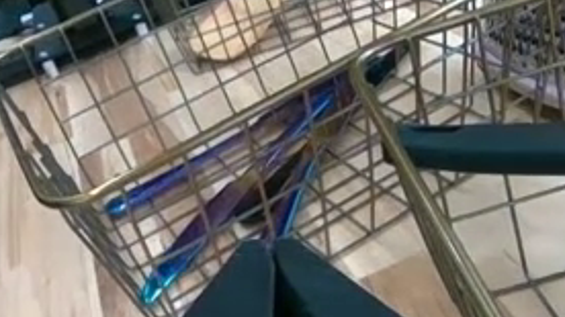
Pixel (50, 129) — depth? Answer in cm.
About 58 centimetres

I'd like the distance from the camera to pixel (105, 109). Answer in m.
About 0.58 metres

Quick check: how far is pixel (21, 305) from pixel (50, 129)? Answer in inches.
About 9 inches

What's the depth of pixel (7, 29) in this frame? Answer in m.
About 1.04 metres

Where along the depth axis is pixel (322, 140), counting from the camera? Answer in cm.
About 44 centimetres

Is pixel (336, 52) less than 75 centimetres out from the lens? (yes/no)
Yes

